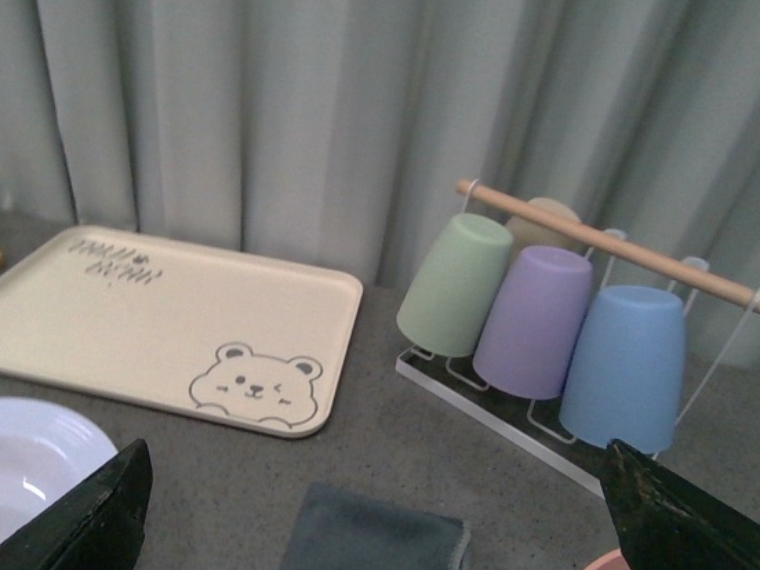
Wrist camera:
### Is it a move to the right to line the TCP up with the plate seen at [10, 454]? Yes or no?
No.

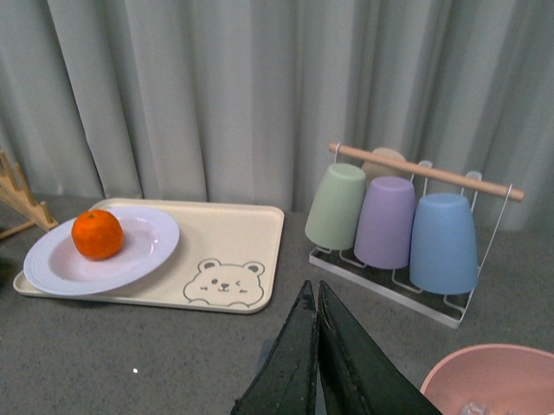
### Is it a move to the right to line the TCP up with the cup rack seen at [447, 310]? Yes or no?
Yes.

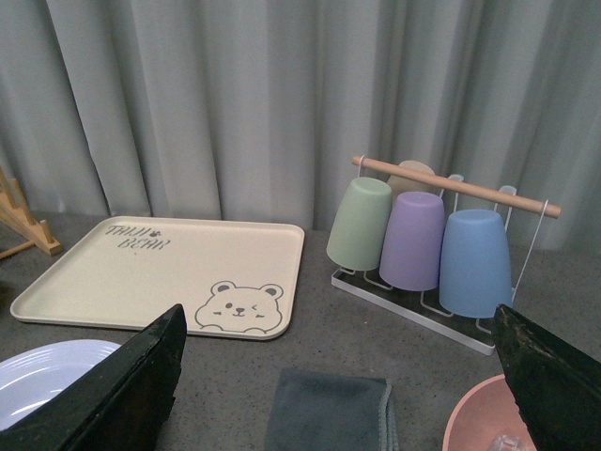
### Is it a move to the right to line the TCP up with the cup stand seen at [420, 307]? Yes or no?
Yes.

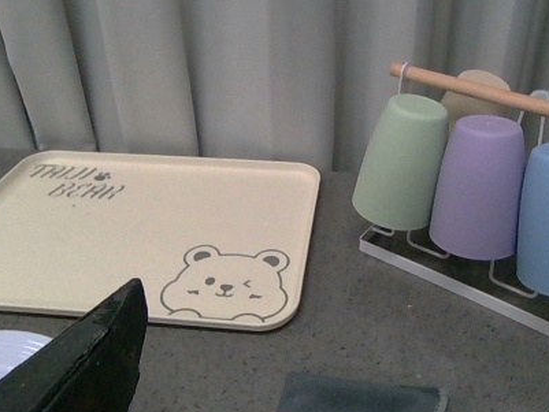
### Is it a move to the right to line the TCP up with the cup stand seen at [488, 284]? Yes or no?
Yes.

